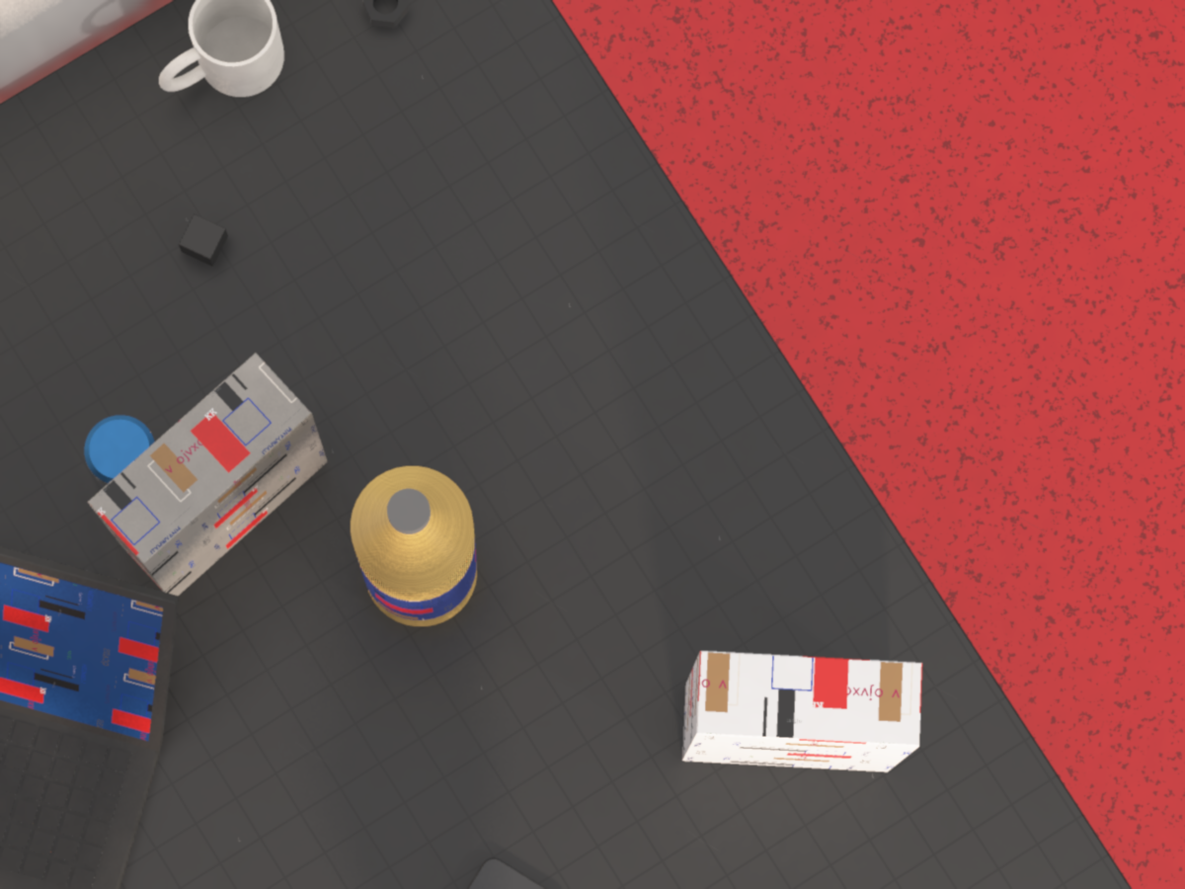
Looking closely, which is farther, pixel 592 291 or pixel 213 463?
pixel 592 291

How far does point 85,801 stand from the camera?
2747 mm

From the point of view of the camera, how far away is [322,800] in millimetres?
2764

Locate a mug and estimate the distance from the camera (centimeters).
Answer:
(230, 47), 286.1 centimeters

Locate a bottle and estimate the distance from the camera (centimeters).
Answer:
(415, 545), 252.0 centimeters

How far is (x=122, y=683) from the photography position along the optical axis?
2.702 m

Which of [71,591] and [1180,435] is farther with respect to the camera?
[1180,435]

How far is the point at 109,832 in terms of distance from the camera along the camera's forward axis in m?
2.745

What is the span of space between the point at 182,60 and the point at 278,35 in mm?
80

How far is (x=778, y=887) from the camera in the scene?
2.759 m

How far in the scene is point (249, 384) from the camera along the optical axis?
260.2 centimetres

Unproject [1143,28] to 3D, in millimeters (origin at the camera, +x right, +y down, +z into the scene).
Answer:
(587, -444, 3822)

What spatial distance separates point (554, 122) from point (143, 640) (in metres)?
0.542

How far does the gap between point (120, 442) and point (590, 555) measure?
1.256 feet

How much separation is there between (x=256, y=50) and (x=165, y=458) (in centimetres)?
42.3

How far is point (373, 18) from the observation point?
285.4 centimetres

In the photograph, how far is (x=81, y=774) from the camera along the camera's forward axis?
275.1 cm

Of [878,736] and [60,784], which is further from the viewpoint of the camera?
[60,784]

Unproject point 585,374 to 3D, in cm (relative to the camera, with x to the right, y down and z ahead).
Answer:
(-0.6, -5.5, 282.5)
